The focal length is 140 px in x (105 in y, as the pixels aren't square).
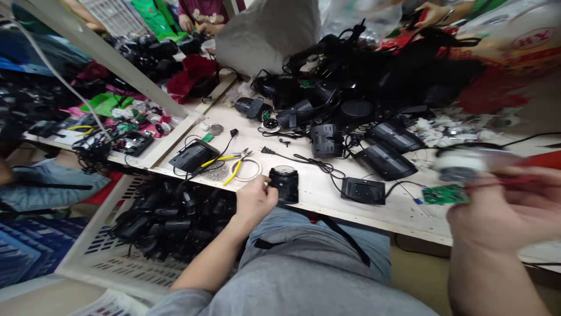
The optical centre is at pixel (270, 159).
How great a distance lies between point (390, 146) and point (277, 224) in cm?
41.7

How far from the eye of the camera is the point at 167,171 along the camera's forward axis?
17.40 inches

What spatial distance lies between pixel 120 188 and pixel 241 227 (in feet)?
3.233

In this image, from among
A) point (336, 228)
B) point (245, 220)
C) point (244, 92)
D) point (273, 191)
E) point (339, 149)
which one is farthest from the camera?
point (244, 92)

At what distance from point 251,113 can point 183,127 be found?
0.276 metres

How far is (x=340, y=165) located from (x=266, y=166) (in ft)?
0.675

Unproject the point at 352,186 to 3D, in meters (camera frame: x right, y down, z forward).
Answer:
(0.189, 0.083, 0.316)

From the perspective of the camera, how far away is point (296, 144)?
16.78 inches

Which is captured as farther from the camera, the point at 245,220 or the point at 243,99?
the point at 243,99

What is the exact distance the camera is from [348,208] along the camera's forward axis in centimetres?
32.4

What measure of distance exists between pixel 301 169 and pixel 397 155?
0.716ft

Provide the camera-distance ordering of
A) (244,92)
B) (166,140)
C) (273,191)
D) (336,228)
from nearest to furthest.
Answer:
(273,191) → (336,228) → (166,140) → (244,92)

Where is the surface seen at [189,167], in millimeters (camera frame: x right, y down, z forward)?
(-223, 32, 373)

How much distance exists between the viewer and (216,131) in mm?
473

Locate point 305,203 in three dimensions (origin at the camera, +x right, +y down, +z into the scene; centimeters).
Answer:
(8.5, 14.5, 33.7)

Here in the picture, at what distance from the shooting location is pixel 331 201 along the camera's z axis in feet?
1.100

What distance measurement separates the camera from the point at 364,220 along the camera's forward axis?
30.6 cm

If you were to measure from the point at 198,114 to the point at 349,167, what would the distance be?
56.1 cm

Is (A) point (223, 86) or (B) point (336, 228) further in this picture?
(A) point (223, 86)

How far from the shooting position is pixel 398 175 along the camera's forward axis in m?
0.291

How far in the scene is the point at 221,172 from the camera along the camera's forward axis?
0.401 meters

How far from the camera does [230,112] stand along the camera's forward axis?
532mm
